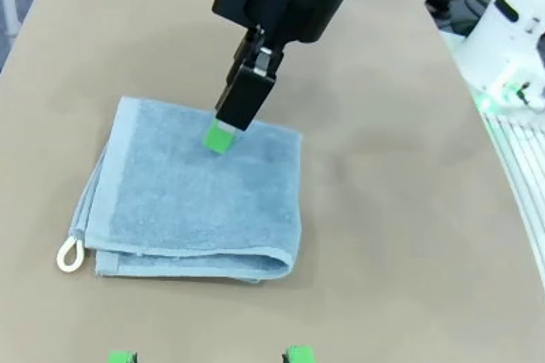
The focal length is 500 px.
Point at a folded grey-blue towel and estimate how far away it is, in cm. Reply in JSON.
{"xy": [199, 195], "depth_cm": 44.9}
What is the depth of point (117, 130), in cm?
46.6
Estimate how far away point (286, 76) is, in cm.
55.8
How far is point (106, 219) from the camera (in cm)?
42.6
